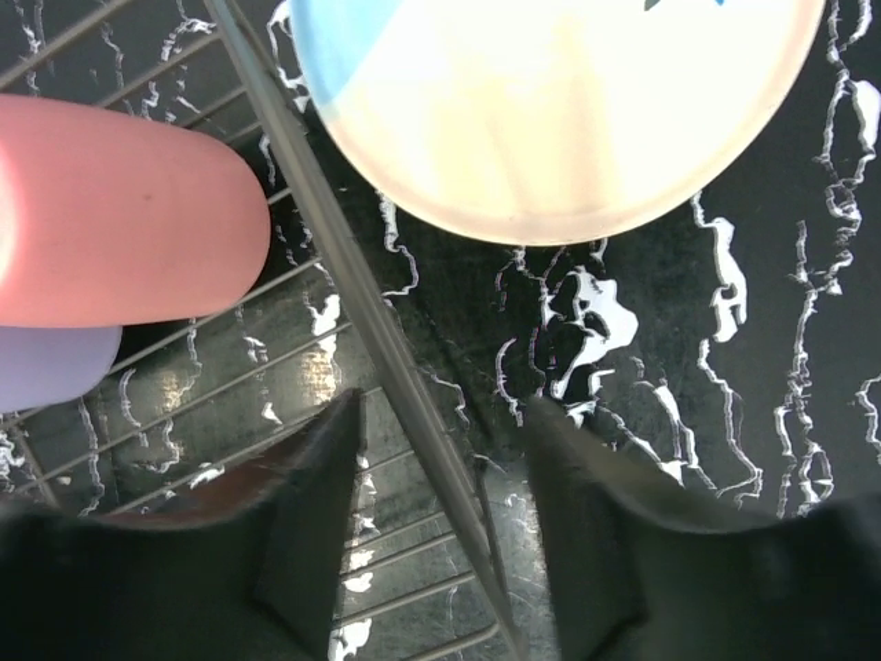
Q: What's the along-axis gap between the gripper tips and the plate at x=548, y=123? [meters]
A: 0.129 m.
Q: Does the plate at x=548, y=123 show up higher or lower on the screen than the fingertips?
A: Higher.
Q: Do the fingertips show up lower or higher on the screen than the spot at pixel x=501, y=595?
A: Higher.
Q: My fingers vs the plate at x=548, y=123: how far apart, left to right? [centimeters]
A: Right 4.5 cm.
